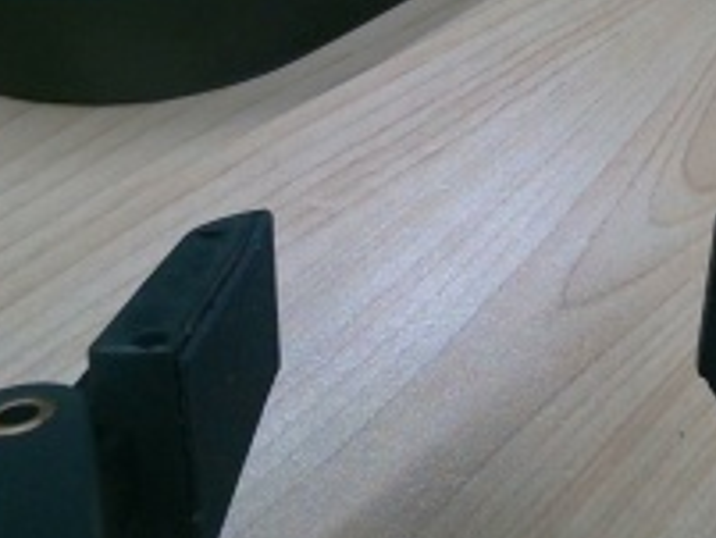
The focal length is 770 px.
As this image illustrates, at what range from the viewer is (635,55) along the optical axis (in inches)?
7.60

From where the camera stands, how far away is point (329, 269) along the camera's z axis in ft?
0.514

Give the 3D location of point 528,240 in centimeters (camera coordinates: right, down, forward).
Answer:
(3.6, -0.6, 16.0)

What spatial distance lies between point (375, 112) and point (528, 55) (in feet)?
0.148

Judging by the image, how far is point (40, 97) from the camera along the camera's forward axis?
183 mm

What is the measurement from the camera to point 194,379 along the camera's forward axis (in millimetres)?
72

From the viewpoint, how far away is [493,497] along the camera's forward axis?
0.425 feet

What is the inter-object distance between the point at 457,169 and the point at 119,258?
0.074m

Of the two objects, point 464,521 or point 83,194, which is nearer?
point 464,521

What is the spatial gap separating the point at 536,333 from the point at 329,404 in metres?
0.041

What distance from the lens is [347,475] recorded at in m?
0.132

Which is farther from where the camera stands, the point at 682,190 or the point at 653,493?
the point at 682,190

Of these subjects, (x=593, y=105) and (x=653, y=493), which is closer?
(x=653, y=493)

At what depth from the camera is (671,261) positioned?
156mm

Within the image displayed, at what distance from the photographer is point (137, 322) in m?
0.074

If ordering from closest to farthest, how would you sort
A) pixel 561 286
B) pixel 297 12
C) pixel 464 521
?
pixel 464 521, pixel 561 286, pixel 297 12

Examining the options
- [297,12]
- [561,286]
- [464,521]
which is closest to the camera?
[464,521]

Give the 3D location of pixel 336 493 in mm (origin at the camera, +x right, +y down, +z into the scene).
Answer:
(-3, 37, 131)

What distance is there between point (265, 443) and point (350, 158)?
68 mm

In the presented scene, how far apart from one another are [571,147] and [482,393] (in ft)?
0.219

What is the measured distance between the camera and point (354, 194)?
6.60 inches

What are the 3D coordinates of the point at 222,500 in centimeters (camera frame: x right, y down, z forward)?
(-1.3, 2.3, 7.9)
